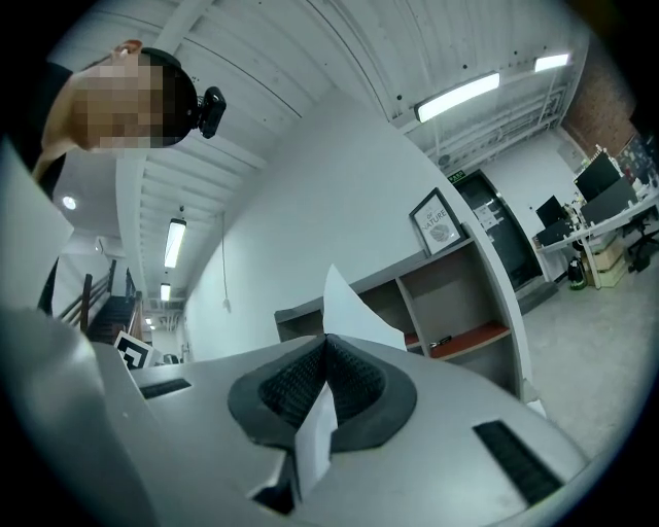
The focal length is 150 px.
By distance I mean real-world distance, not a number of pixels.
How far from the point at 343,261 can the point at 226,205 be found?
1952mm

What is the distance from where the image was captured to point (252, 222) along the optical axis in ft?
4.214

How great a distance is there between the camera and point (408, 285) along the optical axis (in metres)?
0.523

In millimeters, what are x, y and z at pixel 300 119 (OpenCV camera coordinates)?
(-290, -1331, 1159)

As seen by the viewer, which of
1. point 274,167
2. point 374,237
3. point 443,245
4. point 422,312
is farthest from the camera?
point 274,167

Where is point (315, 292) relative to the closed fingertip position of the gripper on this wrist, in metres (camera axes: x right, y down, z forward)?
(-0.071, 0.115, 0.678)

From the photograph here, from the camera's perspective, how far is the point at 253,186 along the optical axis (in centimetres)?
140.8

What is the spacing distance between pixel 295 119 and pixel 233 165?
799 mm

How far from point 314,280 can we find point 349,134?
35.61 inches

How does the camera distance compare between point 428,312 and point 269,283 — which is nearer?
point 428,312

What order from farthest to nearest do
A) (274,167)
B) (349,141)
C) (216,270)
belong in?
(216,270) > (274,167) > (349,141)

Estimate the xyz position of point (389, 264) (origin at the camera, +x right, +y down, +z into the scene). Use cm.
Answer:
(23.5, 1.5, 59.5)

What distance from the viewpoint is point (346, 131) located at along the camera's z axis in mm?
818

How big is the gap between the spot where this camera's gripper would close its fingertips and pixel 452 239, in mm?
498

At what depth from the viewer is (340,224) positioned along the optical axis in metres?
0.752

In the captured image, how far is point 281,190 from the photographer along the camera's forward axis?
3.592ft

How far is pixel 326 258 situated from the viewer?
30.33 inches

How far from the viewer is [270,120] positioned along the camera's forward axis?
3.585ft

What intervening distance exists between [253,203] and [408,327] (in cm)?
153.3

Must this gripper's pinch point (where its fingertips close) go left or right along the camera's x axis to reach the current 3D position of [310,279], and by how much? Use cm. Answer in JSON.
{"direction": "left", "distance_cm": 10.1}

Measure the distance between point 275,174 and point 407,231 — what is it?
1.176 meters

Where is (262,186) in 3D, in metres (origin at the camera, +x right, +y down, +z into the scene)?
(-0.638, -0.683, 1.295)

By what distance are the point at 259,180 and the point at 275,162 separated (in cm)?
24.6

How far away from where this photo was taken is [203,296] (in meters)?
2.036

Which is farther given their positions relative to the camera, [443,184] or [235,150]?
[235,150]

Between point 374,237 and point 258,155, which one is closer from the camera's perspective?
point 374,237

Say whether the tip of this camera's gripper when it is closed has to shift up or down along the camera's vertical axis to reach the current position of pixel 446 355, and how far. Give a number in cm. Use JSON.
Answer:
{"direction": "down", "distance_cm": 21.6}
